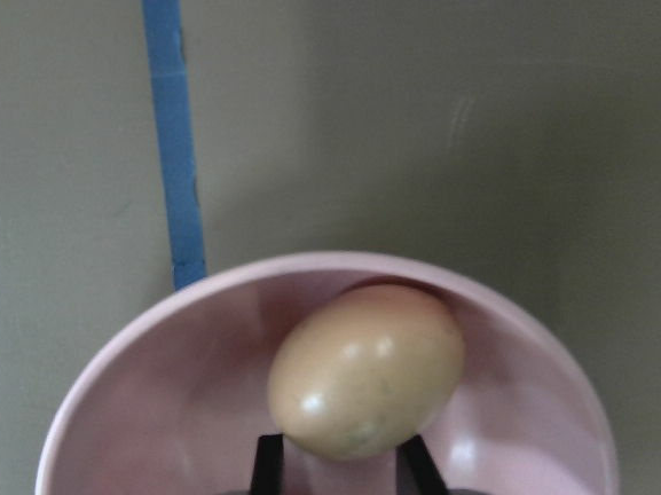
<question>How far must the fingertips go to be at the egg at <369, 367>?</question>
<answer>The egg at <369, 367> is 4.3 cm away.</answer>
